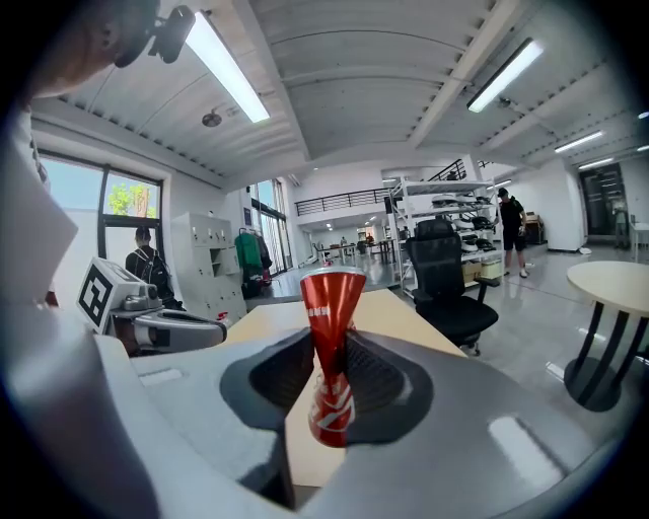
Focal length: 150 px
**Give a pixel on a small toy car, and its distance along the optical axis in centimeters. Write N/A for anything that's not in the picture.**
N/A

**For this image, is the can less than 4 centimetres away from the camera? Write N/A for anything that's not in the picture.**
No

